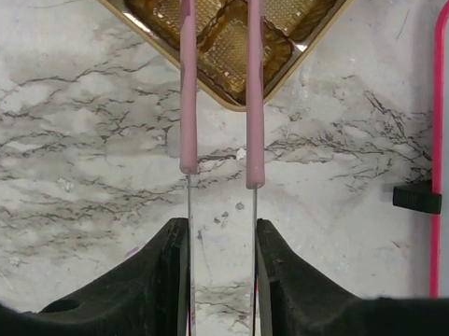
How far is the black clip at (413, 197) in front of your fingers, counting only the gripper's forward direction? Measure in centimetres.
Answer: 7.7 cm
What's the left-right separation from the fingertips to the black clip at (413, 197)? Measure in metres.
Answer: 0.120 m to the right
